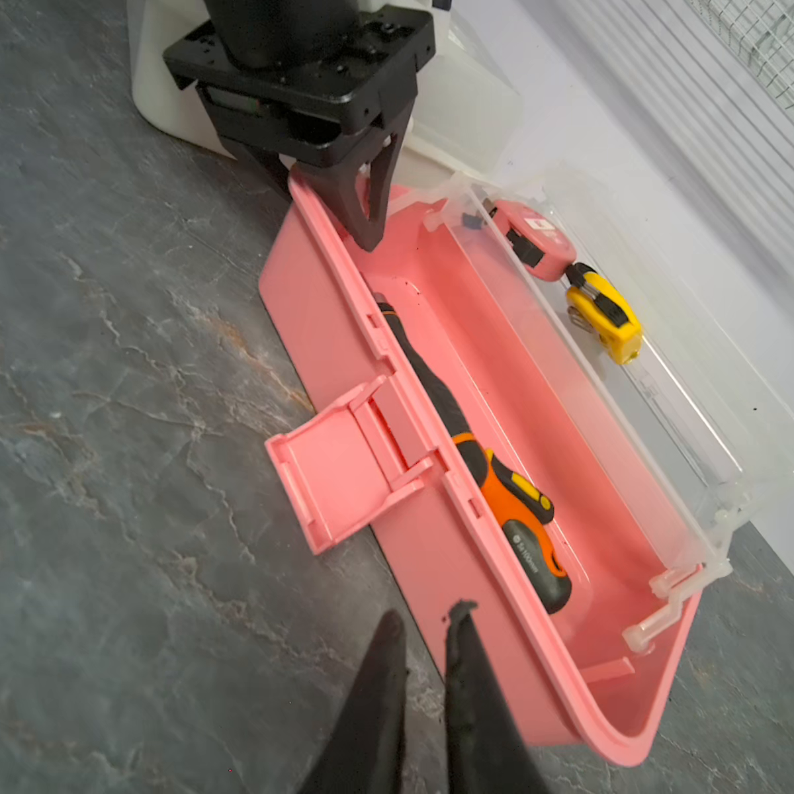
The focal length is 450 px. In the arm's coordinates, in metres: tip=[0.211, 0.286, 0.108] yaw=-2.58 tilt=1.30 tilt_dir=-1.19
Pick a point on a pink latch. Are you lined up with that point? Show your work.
Pink latch: pixel (353, 461)
Spot straight below the gripper: (261, 723)
Gap right in the picture: about 0.005 m
Gap up in the picture: about 0.083 m
Picture right, in the arm's axes = (cos(yaw), sin(yaw)) = (cos(-2.58), sin(-2.58)) = (-0.846, -0.533)
Picture up, in the arm's axes = (-sin(yaw), cos(yaw)) = (0.533, -0.846)
Move = gap right * picture right + gap up * picture up = 0.005 * (-0.846, -0.533) + 0.083 * (0.533, -0.846) = (0.040, -0.073) m
Goal = tip + move = (0.211, 0.286) + (0.040, -0.073) = (0.251, 0.213) m
Length of the move = sqrt(0.040^2 + (-0.073)^2) = 0.083 m
Lined up (within 0.02 m)? 0.083 >= 0.02, so no
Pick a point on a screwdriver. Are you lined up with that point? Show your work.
Screwdriver: pixel (521, 508)
Spot straight below the gripper: (261, 723)
Gap right in the picture: about 0.106 m
Gap up in the picture: about 0.097 m
Picture right, in the arm's axes = (cos(yaw), sin(yaw)) = (cos(-2.58), sin(-2.58)) = (-0.846, -0.533)
Picture up, in the arm's axes = (-sin(yaw), cos(yaw)) = (0.533, -0.846)
Move = gap right * picture right + gap up * picture up = 0.106 * (-0.846, -0.533) + 0.097 * (0.533, -0.846) = (-0.038, -0.139) m
Goal = tip + move = (0.211, 0.286) + (-0.038, -0.139) = (0.173, 0.147) m
Length of the move = sqrt((-0.038)^2 + (-0.139)^2) = 0.144 m
Lined up (within 0.02 m)? 0.144 >= 0.02, so no
